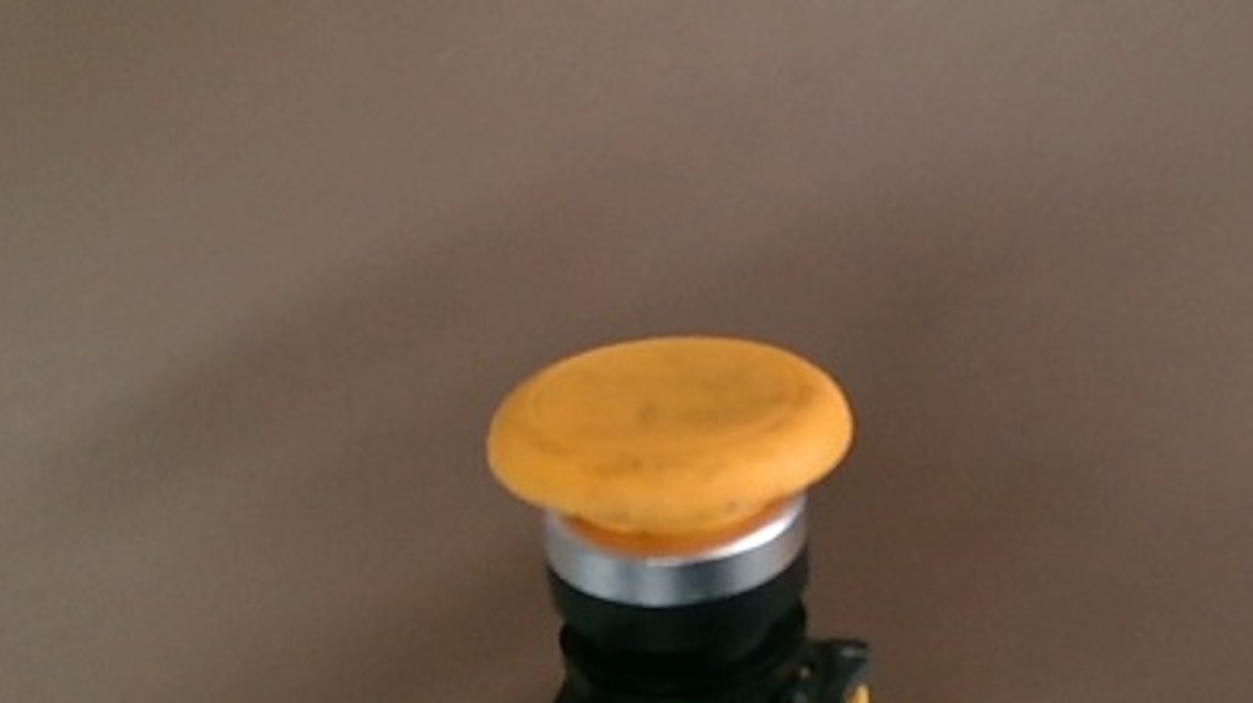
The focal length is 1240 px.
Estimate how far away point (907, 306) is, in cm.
45.8
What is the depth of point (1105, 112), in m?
0.44
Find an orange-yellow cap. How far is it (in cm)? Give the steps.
Position in the image: (675, 437)
Edges: (492, 468), (851, 417)
Size in pixels = sqrt((851 - 492)^2 + (468 - 417)^2) = 363 px
Actual size: about 4.1 cm
Depth = focal length * actual size / size in pixels = 1240 * 4.1 / 363 = 14.0 cm
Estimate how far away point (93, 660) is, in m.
0.52
